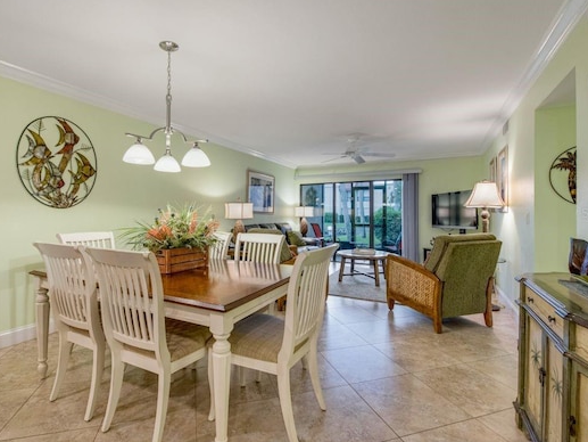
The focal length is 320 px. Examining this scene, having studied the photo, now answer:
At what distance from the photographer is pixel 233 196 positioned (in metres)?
5.79

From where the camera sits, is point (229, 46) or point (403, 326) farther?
point (403, 326)

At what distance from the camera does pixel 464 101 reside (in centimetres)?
364

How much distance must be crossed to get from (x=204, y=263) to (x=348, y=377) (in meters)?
1.30

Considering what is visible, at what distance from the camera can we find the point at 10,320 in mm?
2635

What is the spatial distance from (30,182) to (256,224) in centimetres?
413

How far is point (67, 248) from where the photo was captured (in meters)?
1.67

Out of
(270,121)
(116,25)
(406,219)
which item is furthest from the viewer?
(406,219)

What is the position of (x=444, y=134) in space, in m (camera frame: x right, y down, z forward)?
(2.35, -1.36, 5.13)

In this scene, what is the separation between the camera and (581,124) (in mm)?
1953

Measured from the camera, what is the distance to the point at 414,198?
7.18 m

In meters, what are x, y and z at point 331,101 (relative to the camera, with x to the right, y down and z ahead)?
(0.41, -1.34, 3.56)

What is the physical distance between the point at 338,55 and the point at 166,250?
6.43ft

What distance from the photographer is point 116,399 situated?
1625 mm

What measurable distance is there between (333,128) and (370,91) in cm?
138

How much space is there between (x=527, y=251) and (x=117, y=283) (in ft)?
11.3

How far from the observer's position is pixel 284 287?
6.32 feet

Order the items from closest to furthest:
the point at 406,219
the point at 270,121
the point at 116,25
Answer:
1. the point at 116,25
2. the point at 270,121
3. the point at 406,219

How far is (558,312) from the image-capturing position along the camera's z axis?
1.23m

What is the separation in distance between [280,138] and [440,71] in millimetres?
2889

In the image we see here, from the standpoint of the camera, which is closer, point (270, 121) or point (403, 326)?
point (403, 326)

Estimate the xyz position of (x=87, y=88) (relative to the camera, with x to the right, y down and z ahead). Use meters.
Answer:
(-2.08, -1.33, 3.03)

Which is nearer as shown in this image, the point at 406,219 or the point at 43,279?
the point at 43,279
